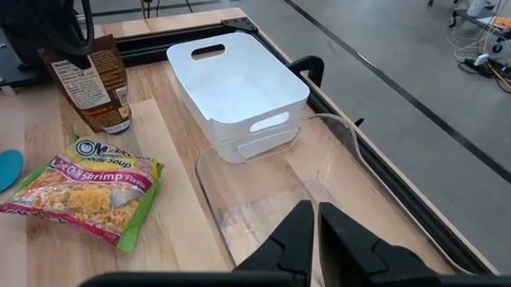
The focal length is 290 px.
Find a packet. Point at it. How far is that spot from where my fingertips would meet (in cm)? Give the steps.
Where the fingertips would meet: at (316, 213), depth ~ 10.9 cm
Packet: at (91, 190), depth ~ 30.1 cm
Forward = object depth - fingertip depth = 30.1 - 10.9 = 19.2 cm
Right of the fingertips ~ -21.4 cm
Down from the fingertips ~ 0.9 cm
Straight-line distance = sqrt(forward**2 + right**2 + down**2) = sqrt(19.2**2 + (-21.4)**2 + 0.9**2) = 28.8 cm
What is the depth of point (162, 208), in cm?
35.0
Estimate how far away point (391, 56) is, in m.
2.491
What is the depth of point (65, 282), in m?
0.286
